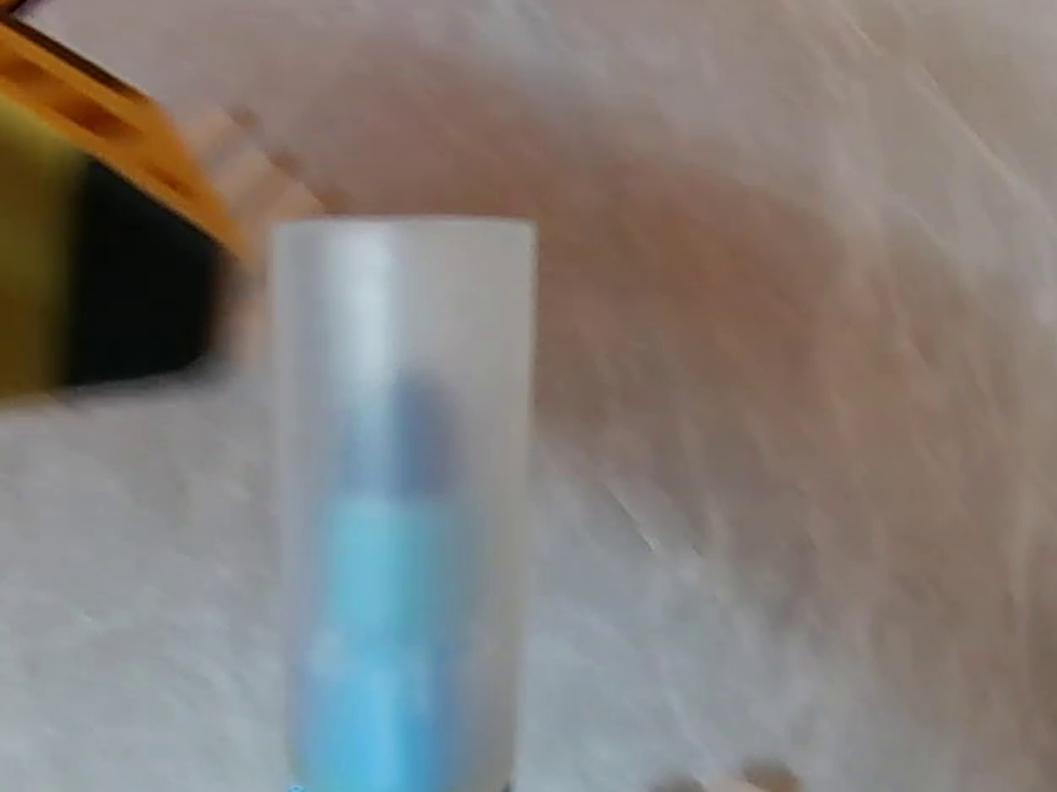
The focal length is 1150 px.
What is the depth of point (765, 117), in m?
0.307
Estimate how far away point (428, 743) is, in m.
0.066
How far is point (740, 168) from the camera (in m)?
0.301
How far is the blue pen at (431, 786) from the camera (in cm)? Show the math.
Physical size: about 1.4 cm
Opposite edges: (292, 786), (510, 786)
Apparent size = 510 - 292 = 218 px
Distance from the camera = focal length * physical size / apparent size = 1150 * 1.4 / 218 = 7.4 cm
